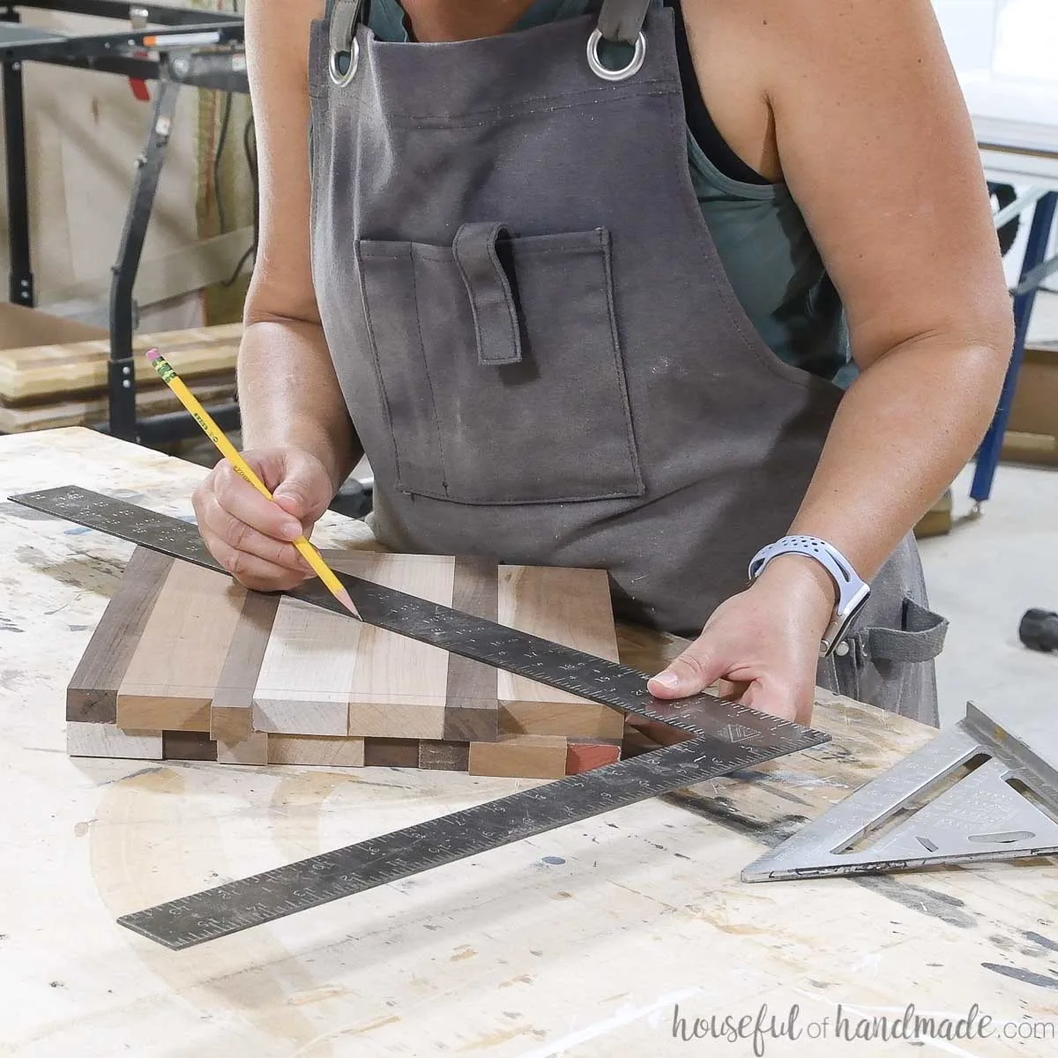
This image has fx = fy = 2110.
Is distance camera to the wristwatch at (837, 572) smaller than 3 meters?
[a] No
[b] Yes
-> b
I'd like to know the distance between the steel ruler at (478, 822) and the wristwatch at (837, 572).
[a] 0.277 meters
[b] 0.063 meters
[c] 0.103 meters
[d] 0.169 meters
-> a
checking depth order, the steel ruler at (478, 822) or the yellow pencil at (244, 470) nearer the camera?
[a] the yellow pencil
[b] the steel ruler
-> b
